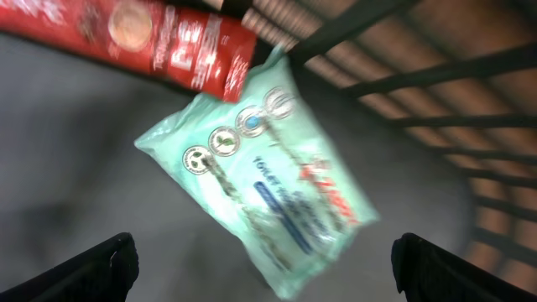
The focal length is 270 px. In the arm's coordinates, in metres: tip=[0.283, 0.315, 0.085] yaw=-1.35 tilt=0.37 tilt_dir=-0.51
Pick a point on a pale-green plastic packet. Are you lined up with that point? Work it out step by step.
Pale-green plastic packet: pixel (247, 153)
Spot straight below the gripper: (246, 204)
Offset right in the image ~ 0.000 m
Offset up in the image ~ 0.026 m
Image right, in the arm's axes = (cos(yaw), sin(yaw)) = (cos(-1.35), sin(-1.35)) = (0.219, -0.976)
Image up, in the arm's axes = (-sin(yaw), cos(yaw)) = (0.976, 0.219)
Move = offset right * image right + offset up * image up = 0.000 * (0.219, -0.976) + 0.026 * (0.976, 0.219) = (0.025, 0.006) m
Goal = tip + move = (0.283, 0.315) + (0.025, 0.006) = (0.308, 0.321) m
Length of the move = sqrt(0.025**2 + 0.006**2) = 0.026 m
Lined up (within 0.02 m)? 0.026 >= 0.02, so no
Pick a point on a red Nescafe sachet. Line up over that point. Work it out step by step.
Red Nescafe sachet: pixel (187, 45)
Spot straight below the gripper: (246, 204)
Offset right in the image ~ -0.026 m
Offset up in the image ~ 0.072 m
Image right, in the arm's axes = (cos(yaw), sin(yaw)) = (cos(-1.35), sin(-1.35)) = (0.219, -0.976)
Image up, in the arm's axes = (-sin(yaw), cos(yaw)) = (0.976, 0.219)
Move = offset right * image right + offset up * image up = -0.026 * (0.219, -0.976) + 0.072 * (0.976, 0.219) = (0.065, 0.041) m
Goal = tip + move = (0.283, 0.315) + (0.065, 0.041) = (0.348, 0.356) m
Length of the move = sqrt(0.065**2 + 0.041**2) = 0.077 m
Lined up before the move (within 0.02 m)? 0.077 >= 0.02, so no
